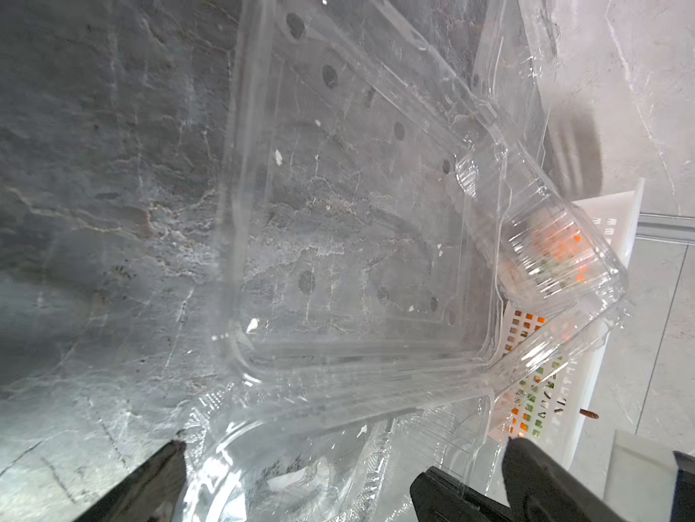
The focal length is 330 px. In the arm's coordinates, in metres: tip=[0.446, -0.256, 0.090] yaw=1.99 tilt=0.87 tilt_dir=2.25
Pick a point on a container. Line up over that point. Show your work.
Container: pixel (393, 217)
Going straight down, the gripper lands at: (224, 373)
Offset right in the picture ~ 0.118 m
Offset up in the picture ~ 0.054 m
Picture right, in the arm's axes = (cos(yaw), sin(yaw)) = (cos(1.99), sin(1.99)) = (-0.407, 0.913)
Picture up, in the arm's axes = (-sin(yaw), cos(yaw)) = (-0.913, -0.407)
Move = offset right * picture right + offset up * picture up = 0.118 * (-0.407, 0.913) + 0.054 * (-0.913, -0.407) = (-0.097, 0.086) m
New position = tip + move = (0.446, -0.256) + (-0.097, 0.086) = (0.349, -0.170) m
Length of the move = sqrt((-0.097)**2 + 0.086**2) = 0.130 m
Lined up before the move (within 0.02 m)? 0.130 >= 0.02, so no
